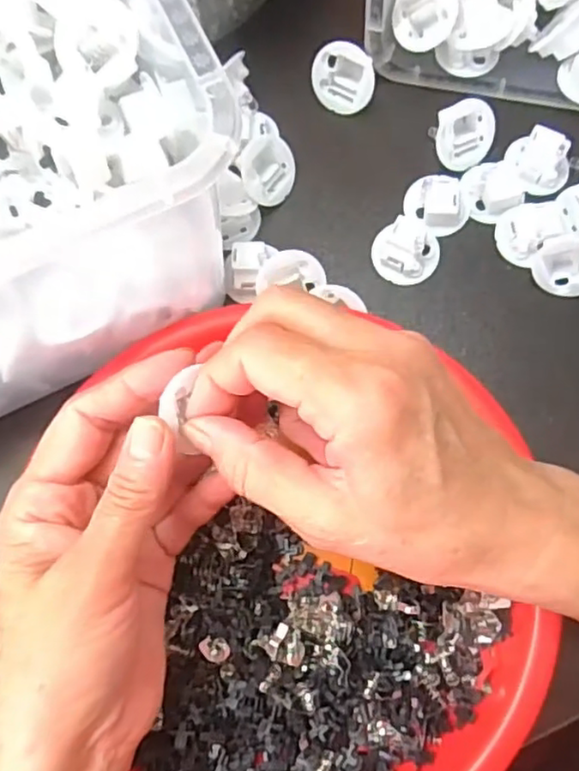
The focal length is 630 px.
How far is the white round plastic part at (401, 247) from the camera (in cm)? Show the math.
Edge pixels: (404, 215), (404, 286)
Actual span ≈ 3.5 cm
Apparent span = 286 - 215 = 71 px
Distance = focal length * actual span / apparent span = 630 * 3.5 / 71 = 31.1 cm
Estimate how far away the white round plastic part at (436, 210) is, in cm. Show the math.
Edge pixels: (402, 207), (469, 207)
Actual span ≈ 3.3 cm
Apparent span = 469 - 402 = 67 px
Distance = focal length * actual span / apparent span = 630 * 3.3 / 67 = 31.0 cm
